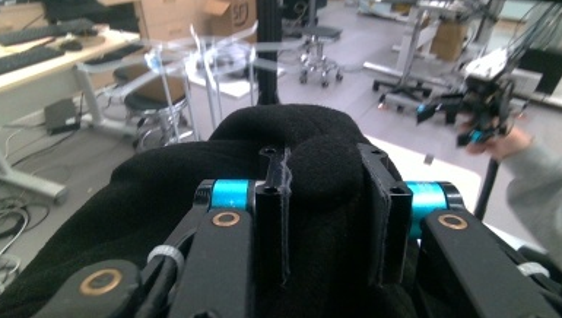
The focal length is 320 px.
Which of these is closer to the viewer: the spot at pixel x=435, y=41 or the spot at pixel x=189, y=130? spot at pixel x=189, y=130
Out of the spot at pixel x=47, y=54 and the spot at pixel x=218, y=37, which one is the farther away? spot at pixel x=218, y=37
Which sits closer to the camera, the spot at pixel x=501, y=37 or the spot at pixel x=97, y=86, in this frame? spot at pixel x=97, y=86
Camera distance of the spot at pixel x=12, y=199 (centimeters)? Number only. 157
